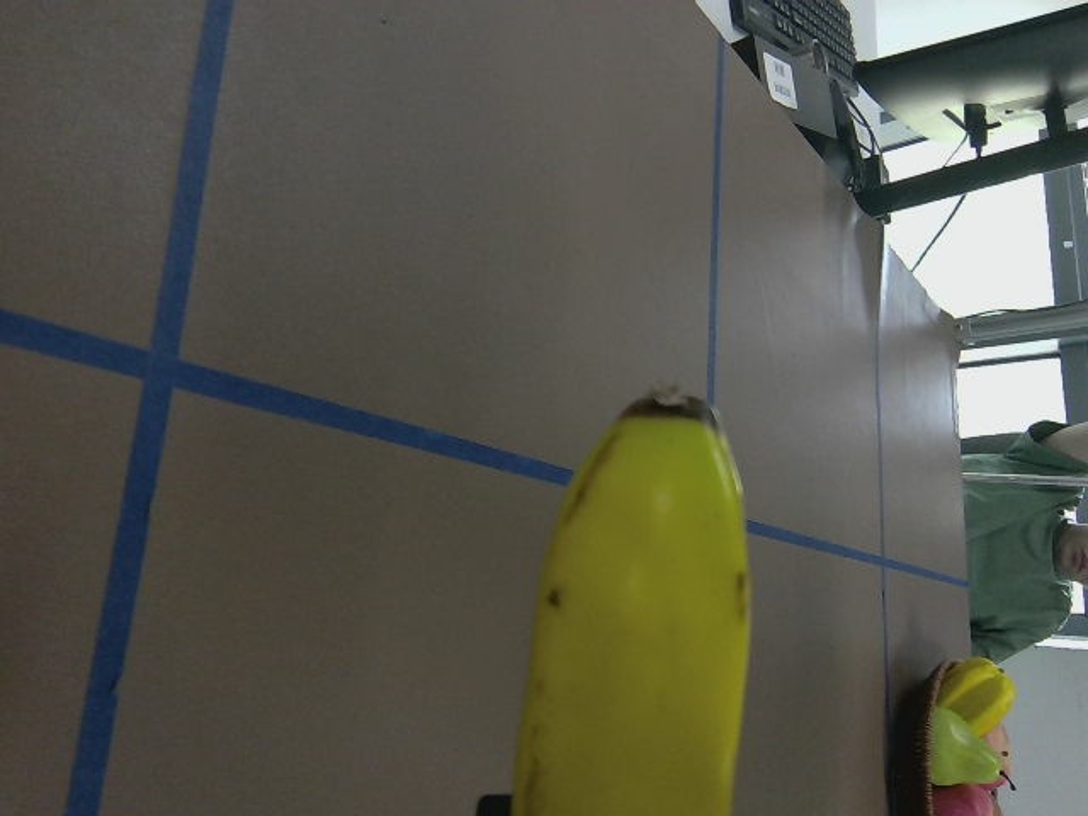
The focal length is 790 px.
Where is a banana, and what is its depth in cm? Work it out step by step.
Position in the image: (633, 709)
Edge pixels: (537, 598), (749, 622)
Size in the image = sqrt((749 - 537)**2 + (622 - 598)**2) = 213 px
Actual size ~ 3.1 cm
Depth = focal length * actual size / size in the image = 790 * 3.1 / 213 = 11.5 cm
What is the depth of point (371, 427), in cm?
33.8
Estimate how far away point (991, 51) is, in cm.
79.9
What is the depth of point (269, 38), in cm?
31.4
